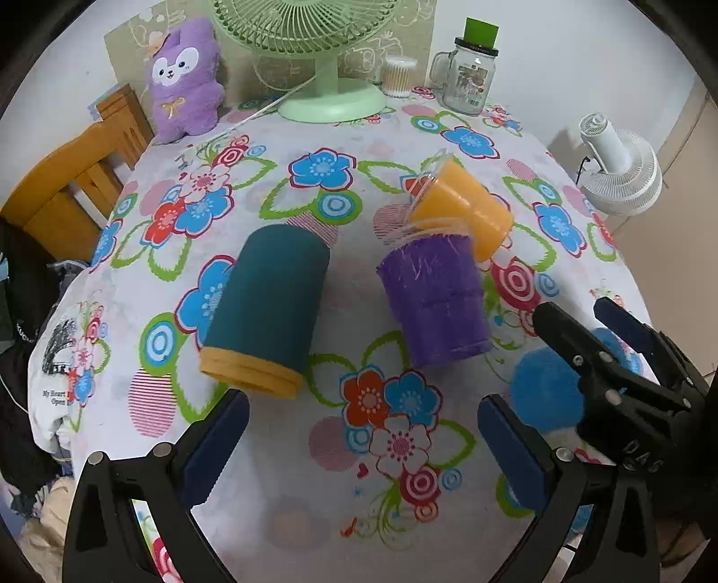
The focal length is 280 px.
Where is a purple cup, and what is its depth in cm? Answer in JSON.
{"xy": [435, 296], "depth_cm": 15.1}
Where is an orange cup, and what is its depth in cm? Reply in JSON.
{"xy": [467, 211], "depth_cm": 18.6}
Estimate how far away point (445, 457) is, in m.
0.166
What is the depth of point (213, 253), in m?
0.229
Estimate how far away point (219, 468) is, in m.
0.079
